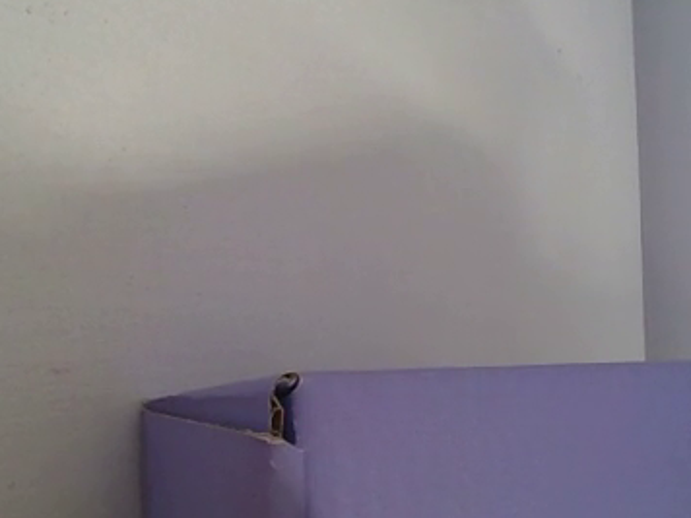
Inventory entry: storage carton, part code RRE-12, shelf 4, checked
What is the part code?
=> RRE-12
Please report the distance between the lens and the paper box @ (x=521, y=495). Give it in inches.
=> 4.3
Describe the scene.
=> A purple cardboard box sits in the lower part of the view, with a folded corner showing its raw brown edge. Behind it is a plain, pale surface with a soft shadow across it. A vertical edge runs down the right side, where the surface looks greyer.
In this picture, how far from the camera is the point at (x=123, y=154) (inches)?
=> 4.6
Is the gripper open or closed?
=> No gripper is visible.
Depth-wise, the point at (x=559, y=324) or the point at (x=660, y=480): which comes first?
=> point at (x=660, y=480)
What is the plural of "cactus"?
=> Cacti or cactuses
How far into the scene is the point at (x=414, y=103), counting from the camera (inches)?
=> 8.9
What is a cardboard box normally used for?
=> Storing or shipping things
